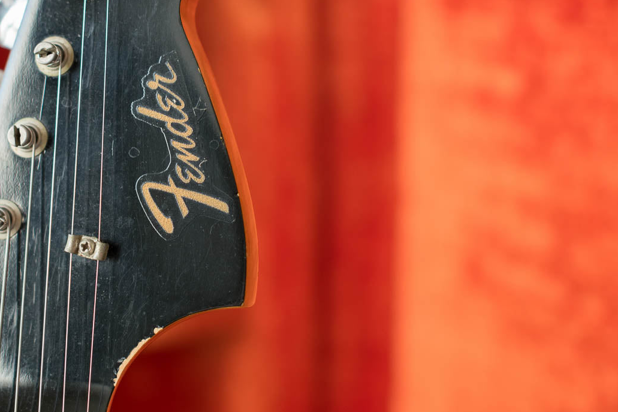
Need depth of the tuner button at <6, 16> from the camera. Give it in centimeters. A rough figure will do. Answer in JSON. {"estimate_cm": 34}
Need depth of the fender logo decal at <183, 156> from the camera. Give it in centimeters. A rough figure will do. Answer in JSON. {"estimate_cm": 32}
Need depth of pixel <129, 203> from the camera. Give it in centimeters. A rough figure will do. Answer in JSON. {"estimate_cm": 33}
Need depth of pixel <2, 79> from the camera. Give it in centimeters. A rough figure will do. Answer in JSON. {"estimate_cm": 34}
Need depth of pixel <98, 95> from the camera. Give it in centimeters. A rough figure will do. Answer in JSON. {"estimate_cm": 33}
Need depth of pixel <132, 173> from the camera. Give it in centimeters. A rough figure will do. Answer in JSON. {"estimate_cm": 33}
